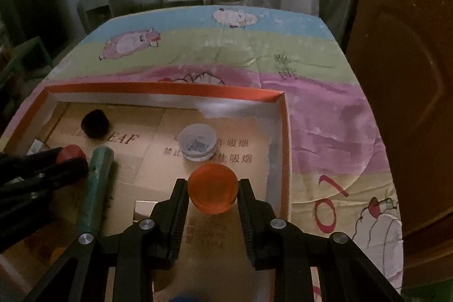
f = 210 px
Question: If the photo were read like a map with north at the top, which of the orange cap @ (211, 185) or the white cap @ (196, 138) would be further north?
Answer: the white cap

Question: If the photo is trimmed a little at a time from the bottom, which of the white cap @ (196, 138) or the orange cap @ (211, 185) gets cut off first?
Answer: the orange cap

